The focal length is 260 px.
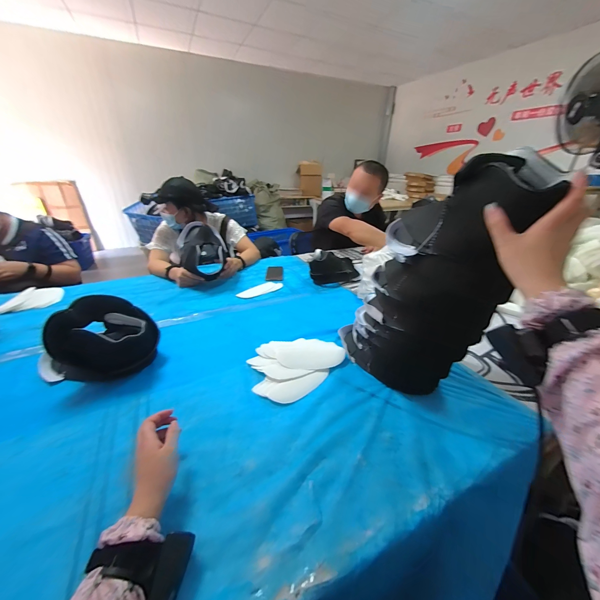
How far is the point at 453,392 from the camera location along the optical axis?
60.1 centimetres

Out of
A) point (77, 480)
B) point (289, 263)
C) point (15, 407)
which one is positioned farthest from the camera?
point (289, 263)

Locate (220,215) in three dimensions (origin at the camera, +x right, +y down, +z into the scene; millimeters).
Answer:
(-442, -469, 1440)

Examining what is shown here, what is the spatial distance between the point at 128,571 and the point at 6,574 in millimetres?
185

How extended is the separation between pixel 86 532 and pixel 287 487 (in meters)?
0.284

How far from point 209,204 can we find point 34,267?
38.76 inches

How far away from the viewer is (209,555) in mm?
336

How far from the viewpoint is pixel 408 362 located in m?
0.599

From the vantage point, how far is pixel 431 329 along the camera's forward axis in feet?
1.860

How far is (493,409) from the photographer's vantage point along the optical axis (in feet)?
1.878

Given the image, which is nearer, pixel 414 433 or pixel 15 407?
pixel 414 433

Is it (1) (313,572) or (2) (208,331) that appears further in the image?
(2) (208,331)

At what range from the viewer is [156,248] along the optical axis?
1315 mm

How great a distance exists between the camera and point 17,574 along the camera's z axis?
0.325 m

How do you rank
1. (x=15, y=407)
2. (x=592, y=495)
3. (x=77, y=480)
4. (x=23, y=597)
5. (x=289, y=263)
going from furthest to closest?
(x=289, y=263) → (x=15, y=407) → (x=77, y=480) → (x=23, y=597) → (x=592, y=495)

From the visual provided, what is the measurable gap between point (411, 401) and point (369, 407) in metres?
0.099

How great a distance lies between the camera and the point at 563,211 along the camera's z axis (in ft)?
1.016

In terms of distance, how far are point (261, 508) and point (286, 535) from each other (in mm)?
51

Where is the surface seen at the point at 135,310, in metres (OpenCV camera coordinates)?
(-0.425, 0.027, 0.673)

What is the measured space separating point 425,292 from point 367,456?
34.2 cm

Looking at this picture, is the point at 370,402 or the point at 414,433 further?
the point at 370,402

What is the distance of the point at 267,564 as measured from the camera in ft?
1.076

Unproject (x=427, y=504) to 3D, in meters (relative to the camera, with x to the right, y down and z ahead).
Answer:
(0.190, 0.305, 0.388)
